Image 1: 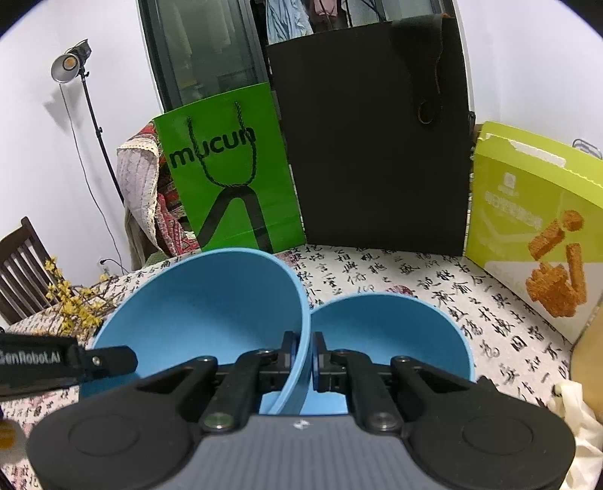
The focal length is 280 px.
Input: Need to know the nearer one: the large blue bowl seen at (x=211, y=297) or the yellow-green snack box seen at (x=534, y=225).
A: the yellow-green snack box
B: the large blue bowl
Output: B
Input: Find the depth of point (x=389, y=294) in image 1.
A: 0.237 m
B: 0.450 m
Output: A
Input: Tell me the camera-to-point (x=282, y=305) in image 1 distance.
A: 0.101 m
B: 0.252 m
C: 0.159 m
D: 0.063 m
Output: C
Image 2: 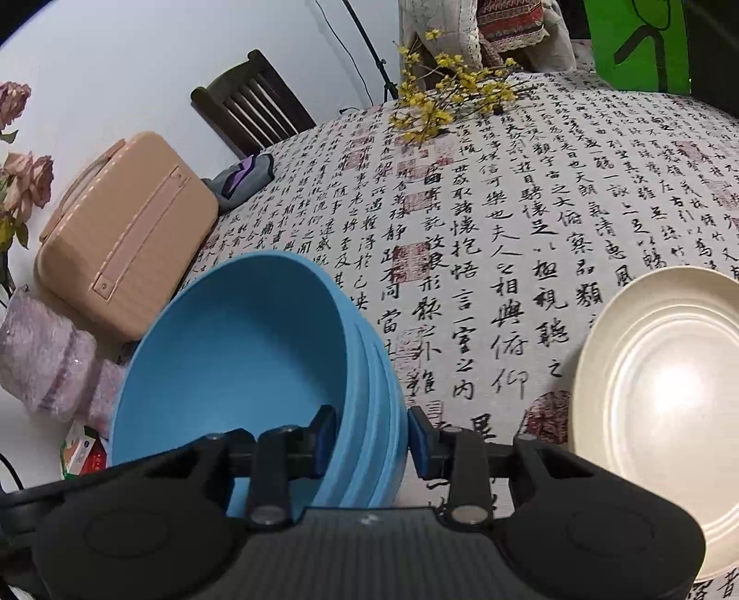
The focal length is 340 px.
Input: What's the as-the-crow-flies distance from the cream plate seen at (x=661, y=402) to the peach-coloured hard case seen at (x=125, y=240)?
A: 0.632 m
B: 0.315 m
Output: A
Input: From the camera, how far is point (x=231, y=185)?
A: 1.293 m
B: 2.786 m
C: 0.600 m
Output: C
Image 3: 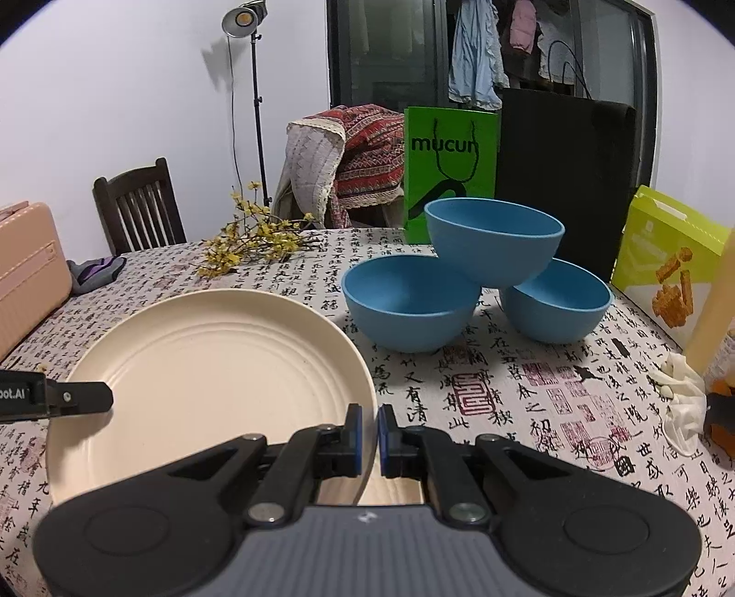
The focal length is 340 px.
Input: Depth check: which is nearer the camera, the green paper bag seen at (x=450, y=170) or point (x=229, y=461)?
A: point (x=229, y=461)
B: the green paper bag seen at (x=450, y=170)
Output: A
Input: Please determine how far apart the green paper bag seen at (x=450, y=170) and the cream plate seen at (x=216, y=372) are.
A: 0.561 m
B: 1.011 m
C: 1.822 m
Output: A
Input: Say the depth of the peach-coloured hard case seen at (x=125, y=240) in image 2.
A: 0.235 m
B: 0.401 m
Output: B
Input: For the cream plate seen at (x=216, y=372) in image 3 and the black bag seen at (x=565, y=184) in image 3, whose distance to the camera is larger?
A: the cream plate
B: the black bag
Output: B
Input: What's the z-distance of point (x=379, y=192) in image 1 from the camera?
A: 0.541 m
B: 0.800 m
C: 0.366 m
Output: C
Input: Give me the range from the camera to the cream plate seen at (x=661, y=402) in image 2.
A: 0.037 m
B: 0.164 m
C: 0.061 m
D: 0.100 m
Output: B
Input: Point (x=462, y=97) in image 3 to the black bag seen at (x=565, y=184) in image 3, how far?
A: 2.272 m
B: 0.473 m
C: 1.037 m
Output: A
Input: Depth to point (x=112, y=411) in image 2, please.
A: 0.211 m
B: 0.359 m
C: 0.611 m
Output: B
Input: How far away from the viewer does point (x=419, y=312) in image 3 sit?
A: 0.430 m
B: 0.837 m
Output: A
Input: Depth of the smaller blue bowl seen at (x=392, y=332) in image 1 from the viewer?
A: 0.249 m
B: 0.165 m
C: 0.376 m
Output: A
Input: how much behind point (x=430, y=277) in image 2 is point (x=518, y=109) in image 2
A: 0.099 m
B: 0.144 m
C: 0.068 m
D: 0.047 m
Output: A
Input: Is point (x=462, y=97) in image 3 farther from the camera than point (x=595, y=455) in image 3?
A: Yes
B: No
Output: A
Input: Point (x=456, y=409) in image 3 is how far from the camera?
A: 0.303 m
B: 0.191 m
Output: A
